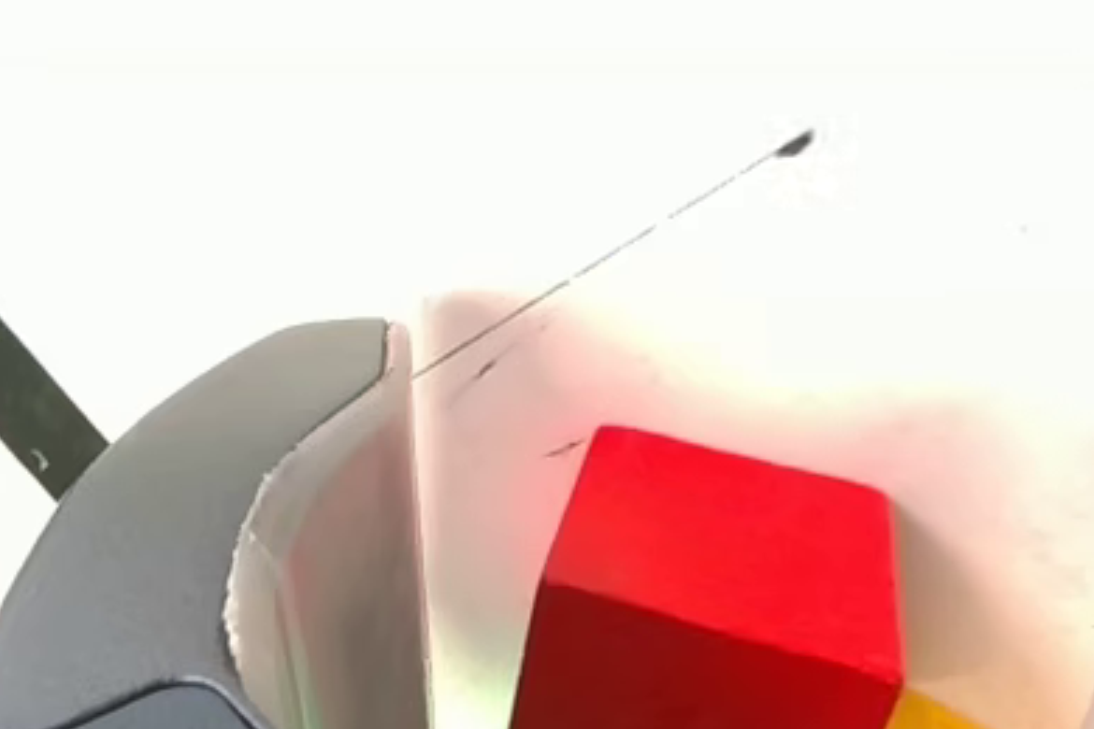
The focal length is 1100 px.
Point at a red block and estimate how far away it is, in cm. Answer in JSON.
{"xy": [716, 615], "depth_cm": 11.9}
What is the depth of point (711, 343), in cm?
14.6
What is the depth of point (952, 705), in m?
0.160
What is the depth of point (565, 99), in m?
0.137
